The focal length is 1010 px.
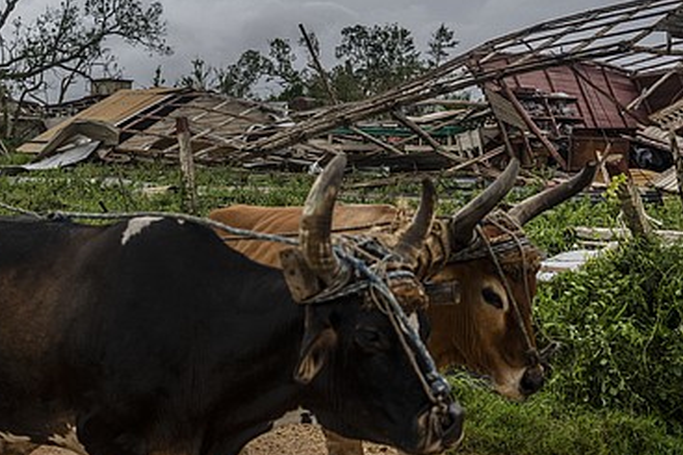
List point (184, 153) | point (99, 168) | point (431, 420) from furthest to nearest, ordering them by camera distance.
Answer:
1. point (99, 168)
2. point (184, 153)
3. point (431, 420)

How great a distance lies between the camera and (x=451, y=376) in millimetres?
7226

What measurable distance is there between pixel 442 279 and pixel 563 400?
2.22m

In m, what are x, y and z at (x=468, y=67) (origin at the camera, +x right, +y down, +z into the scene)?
(1.73, -2.21, 14.19)

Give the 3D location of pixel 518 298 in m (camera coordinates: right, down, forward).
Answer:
(0.87, 0.35, 5.20)

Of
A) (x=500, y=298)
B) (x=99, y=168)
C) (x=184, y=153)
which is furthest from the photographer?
(x=99, y=168)

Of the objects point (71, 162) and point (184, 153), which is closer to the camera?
point (184, 153)

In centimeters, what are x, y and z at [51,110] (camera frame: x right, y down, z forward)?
(-1056, -425, 3563)

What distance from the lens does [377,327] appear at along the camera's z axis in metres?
3.61

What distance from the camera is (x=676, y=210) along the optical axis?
39.7 ft

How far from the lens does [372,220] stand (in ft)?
18.2

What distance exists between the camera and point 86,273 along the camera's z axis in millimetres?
3920

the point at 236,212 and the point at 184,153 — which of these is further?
the point at 184,153

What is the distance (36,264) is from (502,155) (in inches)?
645

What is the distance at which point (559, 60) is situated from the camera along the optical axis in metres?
12.0

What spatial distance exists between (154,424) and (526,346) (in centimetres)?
212

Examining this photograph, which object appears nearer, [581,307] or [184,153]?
[581,307]

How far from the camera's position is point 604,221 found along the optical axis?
454 inches

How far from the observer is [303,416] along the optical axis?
13.3ft

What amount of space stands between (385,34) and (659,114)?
2498 centimetres

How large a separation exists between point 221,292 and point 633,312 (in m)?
4.37

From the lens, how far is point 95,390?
375cm

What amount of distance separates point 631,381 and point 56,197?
414 inches
